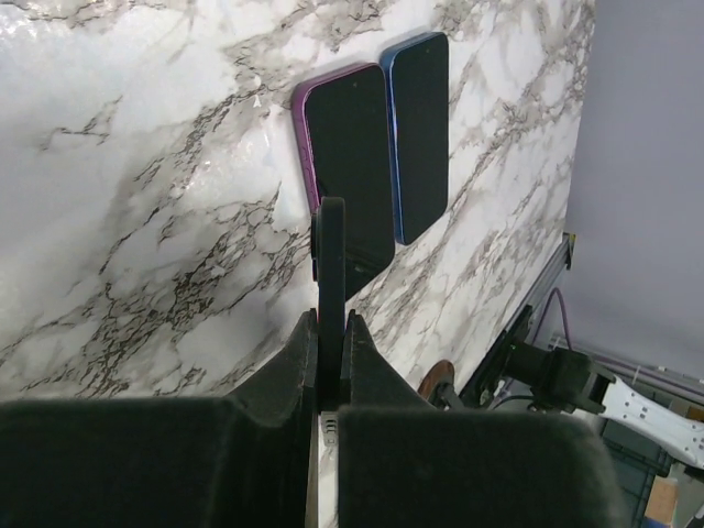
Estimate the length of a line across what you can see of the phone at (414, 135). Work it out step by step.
Actual size ≈ 14.7 cm
Edge pixels: (414, 37), (414, 240)
Size in pixels = 240 - 37 = 203 px
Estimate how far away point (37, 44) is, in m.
0.139
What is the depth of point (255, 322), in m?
0.252
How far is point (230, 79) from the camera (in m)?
0.195
